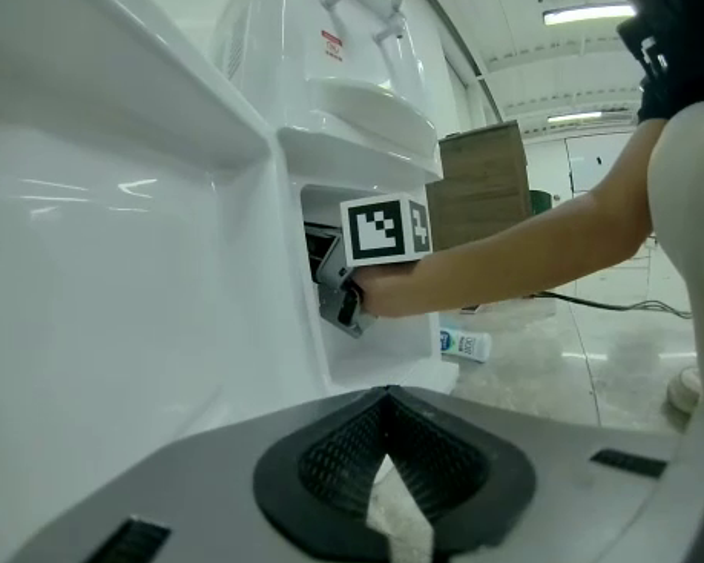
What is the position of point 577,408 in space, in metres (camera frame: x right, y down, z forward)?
(0.374, 0.224, 0.258)

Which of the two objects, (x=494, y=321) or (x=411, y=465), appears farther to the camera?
(x=494, y=321)

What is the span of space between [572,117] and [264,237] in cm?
492.8

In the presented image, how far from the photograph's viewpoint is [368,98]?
0.619ft

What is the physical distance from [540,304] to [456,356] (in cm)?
53.7

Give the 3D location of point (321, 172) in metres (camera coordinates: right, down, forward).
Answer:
(-0.035, -0.116, 0.234)

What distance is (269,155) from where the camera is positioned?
0.504 ft

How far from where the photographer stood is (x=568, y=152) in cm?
241.6

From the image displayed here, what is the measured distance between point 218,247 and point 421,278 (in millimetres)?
176

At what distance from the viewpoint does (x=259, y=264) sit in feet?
0.52

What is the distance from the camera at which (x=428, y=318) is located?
0.41 metres

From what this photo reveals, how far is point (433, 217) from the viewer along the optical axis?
106.3 centimetres

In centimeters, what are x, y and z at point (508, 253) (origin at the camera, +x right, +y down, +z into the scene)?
(14.9, -2.6, 19.1)

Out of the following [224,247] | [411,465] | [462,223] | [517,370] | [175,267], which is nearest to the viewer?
[411,465]

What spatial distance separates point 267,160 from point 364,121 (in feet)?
0.38

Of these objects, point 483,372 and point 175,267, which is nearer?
point 175,267

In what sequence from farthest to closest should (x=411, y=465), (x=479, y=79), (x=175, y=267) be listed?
(x=479, y=79) > (x=175, y=267) > (x=411, y=465)

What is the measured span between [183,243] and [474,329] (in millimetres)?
710

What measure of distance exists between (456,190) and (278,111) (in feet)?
3.31

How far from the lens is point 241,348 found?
14.6 cm

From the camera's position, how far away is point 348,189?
10.78 inches

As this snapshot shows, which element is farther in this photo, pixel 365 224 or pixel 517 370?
pixel 517 370

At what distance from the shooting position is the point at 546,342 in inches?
18.69
